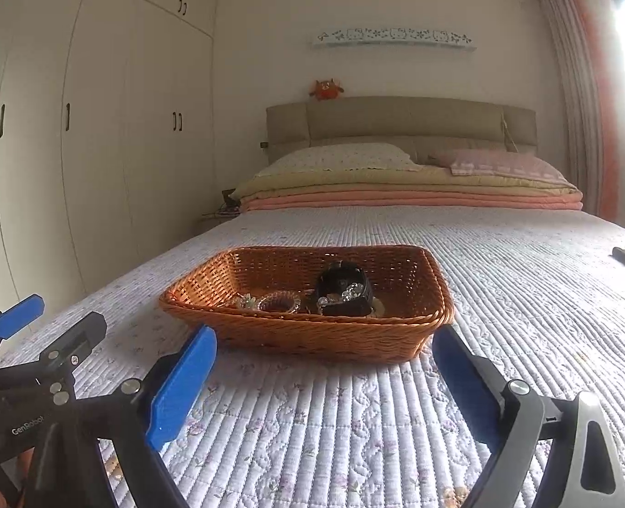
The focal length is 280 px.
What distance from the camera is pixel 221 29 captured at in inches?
65.83

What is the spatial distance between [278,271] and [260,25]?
2.18 metres

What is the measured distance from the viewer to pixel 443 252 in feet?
1.72

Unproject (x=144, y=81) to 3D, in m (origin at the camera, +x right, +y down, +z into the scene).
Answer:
(-0.966, -0.969, 1.172)

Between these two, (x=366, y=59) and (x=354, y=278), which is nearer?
(x=354, y=278)

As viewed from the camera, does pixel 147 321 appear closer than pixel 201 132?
Yes

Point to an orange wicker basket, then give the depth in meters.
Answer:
(328,340), 0.229 meters

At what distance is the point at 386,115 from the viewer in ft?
5.07

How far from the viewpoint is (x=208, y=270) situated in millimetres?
350

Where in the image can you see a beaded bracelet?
[277, 301]

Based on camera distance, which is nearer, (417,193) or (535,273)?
(535,273)

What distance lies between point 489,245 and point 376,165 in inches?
28.24

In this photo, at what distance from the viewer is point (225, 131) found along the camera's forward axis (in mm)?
1936

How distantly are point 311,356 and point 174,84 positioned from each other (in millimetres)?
1895

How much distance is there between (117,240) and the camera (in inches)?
45.46

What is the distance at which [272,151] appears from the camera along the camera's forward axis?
179.7 cm

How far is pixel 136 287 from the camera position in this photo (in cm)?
45.6

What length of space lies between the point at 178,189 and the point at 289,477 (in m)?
1.78

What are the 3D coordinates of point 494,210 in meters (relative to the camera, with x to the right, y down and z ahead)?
(0.735, -0.179, 0.967)

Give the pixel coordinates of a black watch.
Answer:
(344,287)
